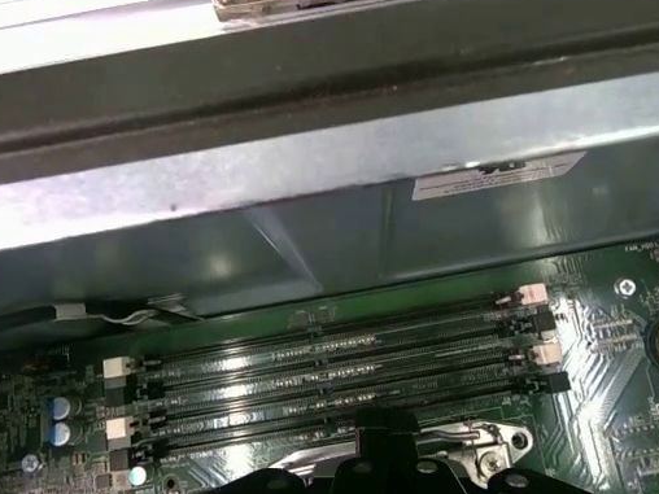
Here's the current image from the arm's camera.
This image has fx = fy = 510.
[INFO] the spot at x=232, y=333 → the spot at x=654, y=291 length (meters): 0.16
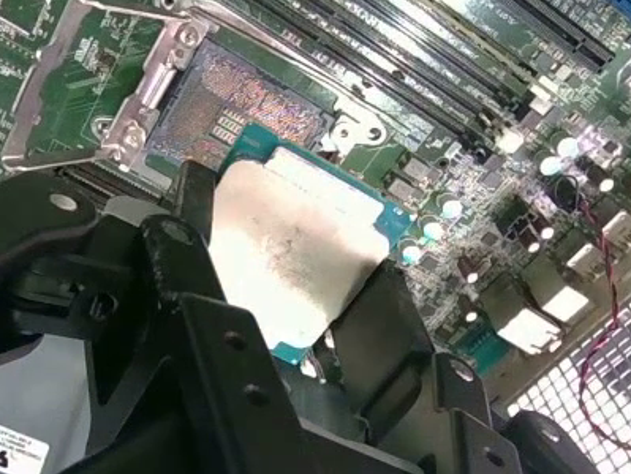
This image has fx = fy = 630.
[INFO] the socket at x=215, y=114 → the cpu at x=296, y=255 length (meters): 0.12
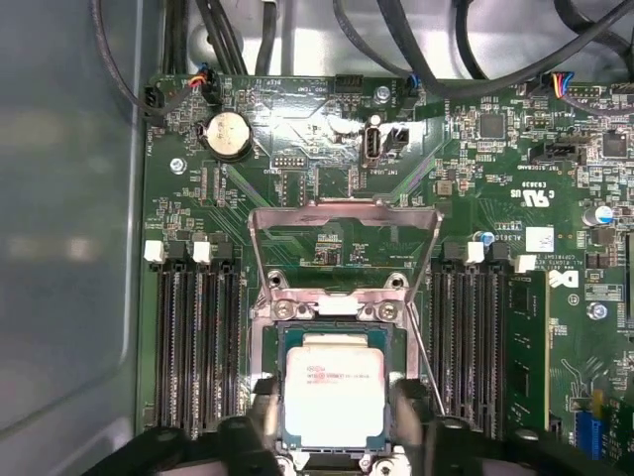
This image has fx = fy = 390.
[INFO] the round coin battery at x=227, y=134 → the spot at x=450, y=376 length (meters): 0.15
